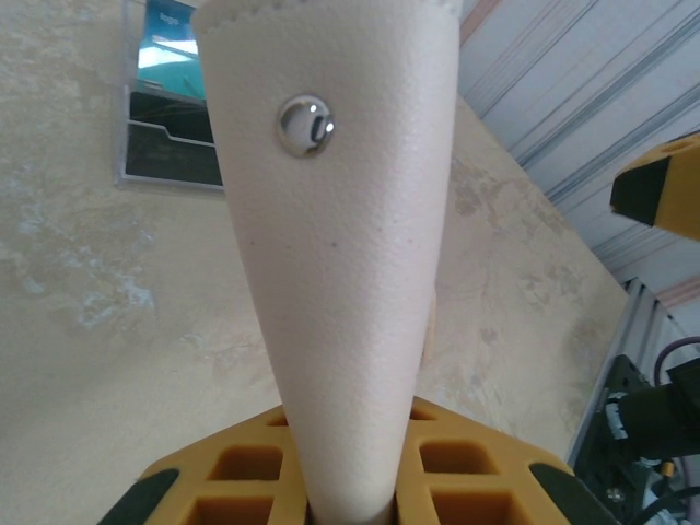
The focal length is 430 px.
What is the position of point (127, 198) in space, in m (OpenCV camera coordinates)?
(-0.149, -0.042, 0.289)

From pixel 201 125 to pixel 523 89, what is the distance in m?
0.554

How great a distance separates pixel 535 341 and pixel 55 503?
41.5 cm

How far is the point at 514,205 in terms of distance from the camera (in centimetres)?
57.1

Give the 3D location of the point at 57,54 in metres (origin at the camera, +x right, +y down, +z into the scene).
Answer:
(-0.218, -0.155, 0.318)

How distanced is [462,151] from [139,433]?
0.497m

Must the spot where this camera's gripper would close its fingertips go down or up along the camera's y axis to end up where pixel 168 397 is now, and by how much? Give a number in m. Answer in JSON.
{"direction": "down", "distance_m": 0.044}

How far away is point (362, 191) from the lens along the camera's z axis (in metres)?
0.045

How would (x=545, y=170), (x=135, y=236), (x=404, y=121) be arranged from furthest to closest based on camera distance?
(x=545, y=170) → (x=135, y=236) → (x=404, y=121)

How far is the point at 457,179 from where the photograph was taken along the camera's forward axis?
527mm

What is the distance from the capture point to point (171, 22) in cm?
30.2

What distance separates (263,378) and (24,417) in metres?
0.124

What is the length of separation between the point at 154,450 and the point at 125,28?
34.6 centimetres

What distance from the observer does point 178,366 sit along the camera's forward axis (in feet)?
0.825

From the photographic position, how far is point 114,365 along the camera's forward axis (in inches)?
9.22

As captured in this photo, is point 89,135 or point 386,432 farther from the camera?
point 89,135

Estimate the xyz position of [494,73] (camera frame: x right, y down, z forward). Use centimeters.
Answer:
(24.0, -29.9, 68.2)

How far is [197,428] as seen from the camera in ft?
0.787

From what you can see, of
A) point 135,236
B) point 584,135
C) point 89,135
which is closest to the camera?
point 135,236

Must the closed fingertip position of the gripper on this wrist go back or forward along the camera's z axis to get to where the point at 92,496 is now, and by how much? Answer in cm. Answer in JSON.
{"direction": "forward", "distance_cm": 10.8}

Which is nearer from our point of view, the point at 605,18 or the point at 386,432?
the point at 386,432

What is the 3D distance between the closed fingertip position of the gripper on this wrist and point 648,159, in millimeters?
161

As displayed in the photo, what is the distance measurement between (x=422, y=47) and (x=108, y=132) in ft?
1.072

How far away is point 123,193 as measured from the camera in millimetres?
289

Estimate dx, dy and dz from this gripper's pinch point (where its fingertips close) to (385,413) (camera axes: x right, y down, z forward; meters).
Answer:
(0.004, -0.016, -0.044)

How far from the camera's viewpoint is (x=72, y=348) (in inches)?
8.97

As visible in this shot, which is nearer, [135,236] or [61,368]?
[61,368]
